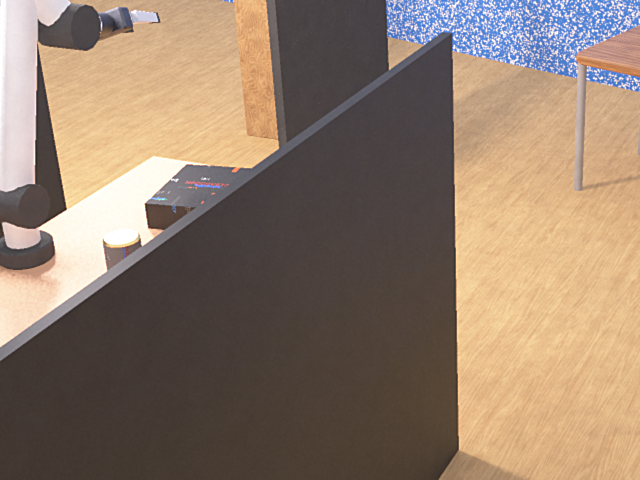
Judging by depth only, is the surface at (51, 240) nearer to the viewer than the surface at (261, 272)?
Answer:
No
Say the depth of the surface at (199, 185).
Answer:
Roughly 2.38 m
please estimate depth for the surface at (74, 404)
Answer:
Roughly 1.37 m
